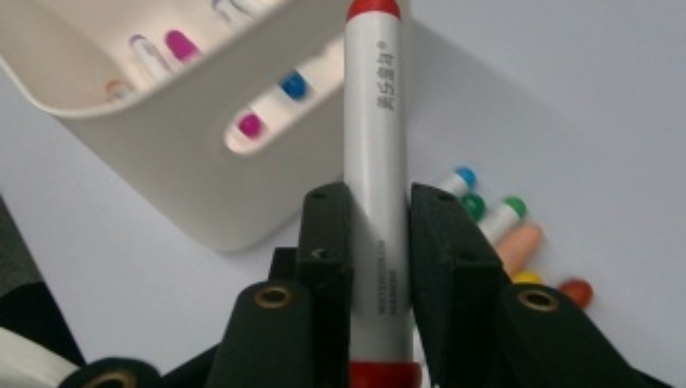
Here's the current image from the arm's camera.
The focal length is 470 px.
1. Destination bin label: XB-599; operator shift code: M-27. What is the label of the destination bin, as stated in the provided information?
XB-599
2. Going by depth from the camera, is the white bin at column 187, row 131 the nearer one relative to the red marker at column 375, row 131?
No.
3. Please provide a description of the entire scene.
A black gripper holds a white marker with red ends above a pale surface. To the left is a white bin containing several markers, some of which are visible through a slot in its side. More markers with coloured ends, including blue, green, yellow and red, lie on the surface to the right.
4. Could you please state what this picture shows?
The picture shows a black gripper holding a white and red marker near a white bin, with other markers in the bin and on the pale surface.
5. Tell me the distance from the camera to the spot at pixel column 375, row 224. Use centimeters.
I'd estimate 9.7 cm.
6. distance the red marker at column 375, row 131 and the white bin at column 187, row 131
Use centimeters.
approx 9.7 cm
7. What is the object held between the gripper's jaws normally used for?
Drawing and colouring
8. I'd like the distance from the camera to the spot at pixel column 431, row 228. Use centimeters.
That's 8.5 cm.
